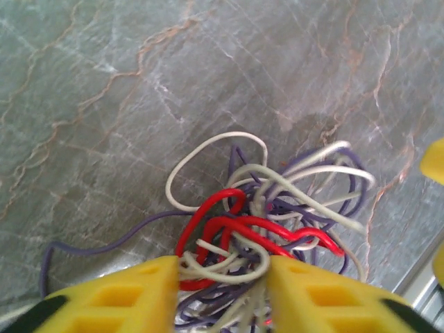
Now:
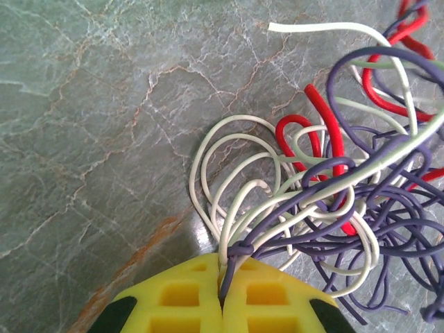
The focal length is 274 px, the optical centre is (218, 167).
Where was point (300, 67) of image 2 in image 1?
[110, 43]
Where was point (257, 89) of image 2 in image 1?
[43, 87]
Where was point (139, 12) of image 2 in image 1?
out of view
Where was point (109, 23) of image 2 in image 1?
out of view
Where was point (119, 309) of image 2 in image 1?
on the gripper
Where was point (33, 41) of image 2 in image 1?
out of view
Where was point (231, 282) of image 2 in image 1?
on the gripper
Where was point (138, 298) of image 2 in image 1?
on the gripper
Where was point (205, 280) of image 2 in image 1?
on the gripper
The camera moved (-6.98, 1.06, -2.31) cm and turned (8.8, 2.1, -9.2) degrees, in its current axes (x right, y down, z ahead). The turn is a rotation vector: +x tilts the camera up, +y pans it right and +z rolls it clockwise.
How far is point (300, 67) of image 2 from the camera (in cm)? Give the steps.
Match in image 1: (110, 43)
Lens distortion: small
Without the rotation = (110, 43) rotated by (-8.8, -2.1, 9.2) degrees = (122, 74)
Disparity in x = 122 - 300 = -178 px
Pixels from centre = 122 - 218 = -96 px
Depth = (focal length * move right - pixels from centre * move ahead) / disparity = (274 * (-6.98) - (-96) * (-2.31)) / (-178) = (-1912.52 - 221.76) / (-178) = -2134.28 / (-178) = 12.0 cm
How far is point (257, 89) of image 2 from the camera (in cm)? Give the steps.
Match in image 1: (43, 87)
Lens distortion: small
Without the rotation = (43, 87) rotated by (-8.8, -2.1, 9.2) degrees = (48, 103)
Disparity in x = 48 - 257 = -209 px
Pixels from centre = 48 - 218 = -170 px
Depth = (focal length * move right - pixels from centre * move ahead) / disparity = (274 * (-6.98) - (-170) * (-2.31)) / (-209) = (-1912.52 - 392.7) / (-209) = -2305.22 / (-209) = 11.0 cm
